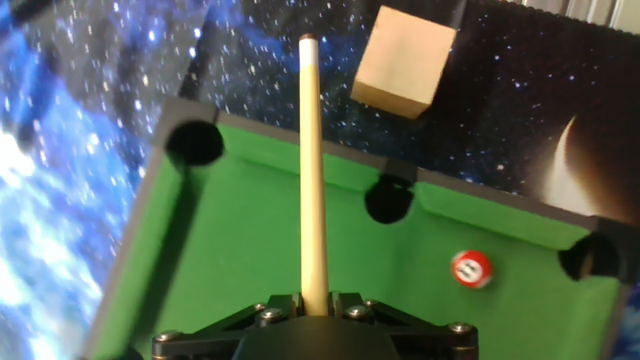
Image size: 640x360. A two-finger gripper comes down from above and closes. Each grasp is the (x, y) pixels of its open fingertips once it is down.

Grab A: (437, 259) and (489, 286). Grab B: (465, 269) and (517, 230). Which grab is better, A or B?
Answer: A

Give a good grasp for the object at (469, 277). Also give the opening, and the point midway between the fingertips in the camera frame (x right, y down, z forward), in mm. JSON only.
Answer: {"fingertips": [[450, 295], [483, 238]], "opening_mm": 46, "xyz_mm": [100, 63, 315]}

